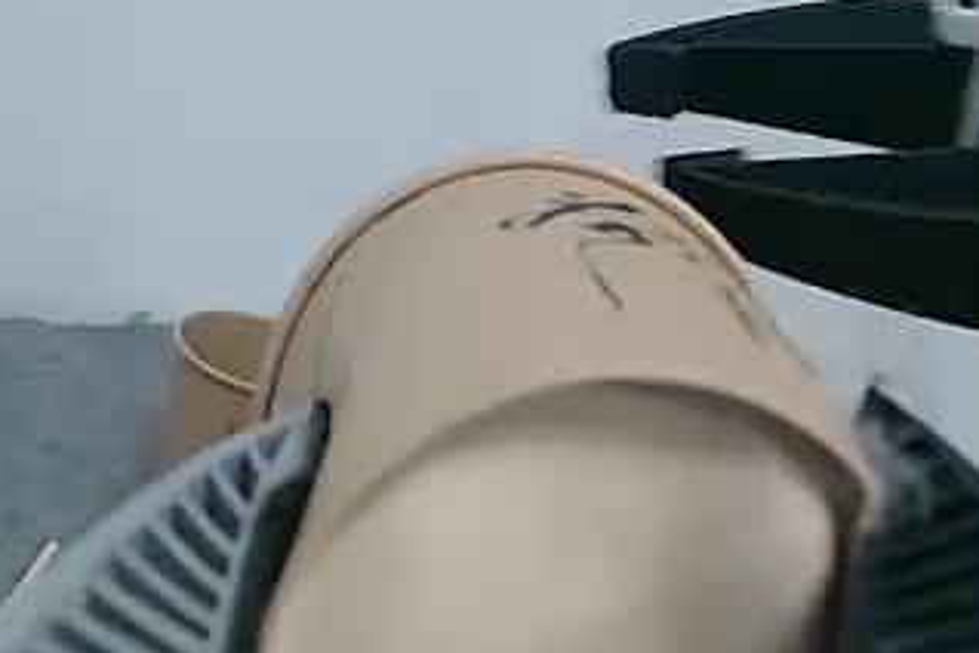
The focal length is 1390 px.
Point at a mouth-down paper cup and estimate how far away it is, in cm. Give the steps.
Location: (592, 494)
Opposite edges: (300, 542), (848, 542)
Apparent size = 848 - 300 = 548 px
Physical size ~ 3.8 cm
Distance from the camera = focal length * physical size / apparent size = 1390 * 3.8 / 548 = 9.6 cm
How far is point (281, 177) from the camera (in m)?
0.788
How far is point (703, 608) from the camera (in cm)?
9.7
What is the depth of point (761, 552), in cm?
9.7
